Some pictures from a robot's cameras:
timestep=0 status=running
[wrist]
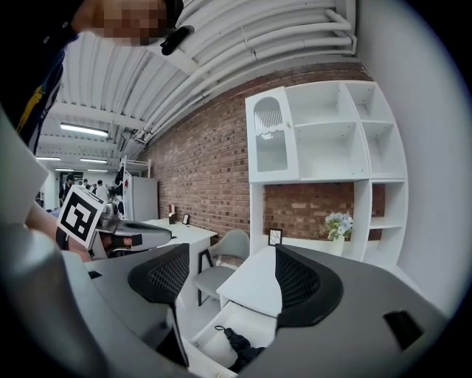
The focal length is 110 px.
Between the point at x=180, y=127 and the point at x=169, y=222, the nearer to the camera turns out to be the point at x=169, y=222.
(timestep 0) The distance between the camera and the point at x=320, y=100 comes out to 0.58 m.
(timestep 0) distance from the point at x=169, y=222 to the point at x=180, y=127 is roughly 1.55 m
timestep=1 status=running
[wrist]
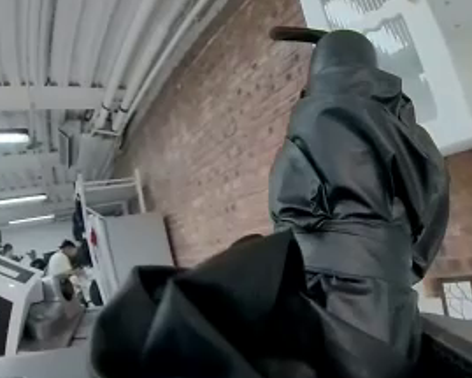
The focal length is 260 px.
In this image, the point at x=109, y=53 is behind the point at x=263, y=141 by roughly 0.98 m.
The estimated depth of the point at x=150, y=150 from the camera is 2.63 m.
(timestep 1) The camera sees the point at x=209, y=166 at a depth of 1.72 m.
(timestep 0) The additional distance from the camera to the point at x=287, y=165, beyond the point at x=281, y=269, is 0.50 m.
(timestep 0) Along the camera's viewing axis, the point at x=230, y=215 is 1.14 m out.
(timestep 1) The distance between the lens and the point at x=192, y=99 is 1.84 m.
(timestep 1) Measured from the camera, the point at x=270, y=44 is 1.17 m away.
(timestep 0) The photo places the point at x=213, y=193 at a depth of 1.26 m.
